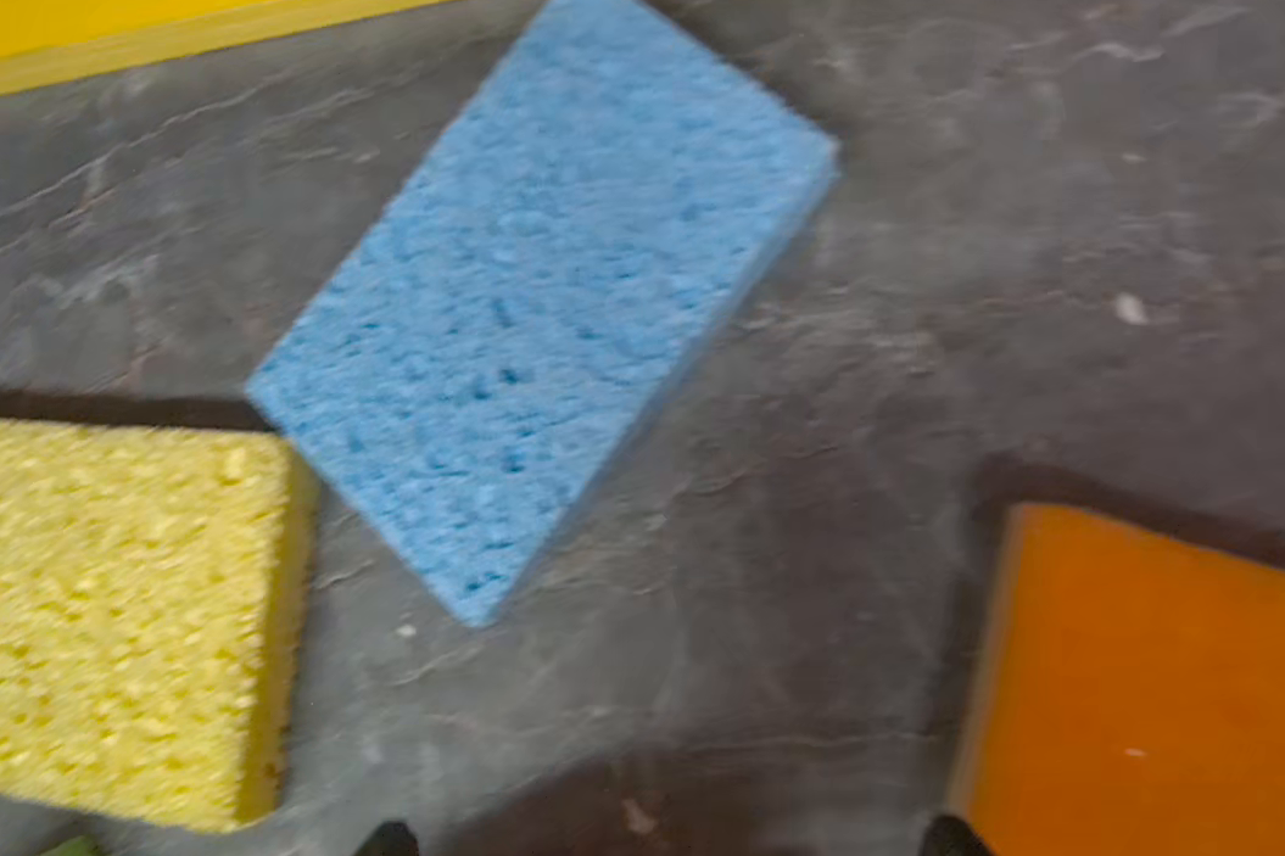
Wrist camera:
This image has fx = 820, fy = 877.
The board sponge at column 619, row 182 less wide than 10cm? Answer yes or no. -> Yes.
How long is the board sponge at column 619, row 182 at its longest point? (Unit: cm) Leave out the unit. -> 11.9
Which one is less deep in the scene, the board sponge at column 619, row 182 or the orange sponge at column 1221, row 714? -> orange sponge
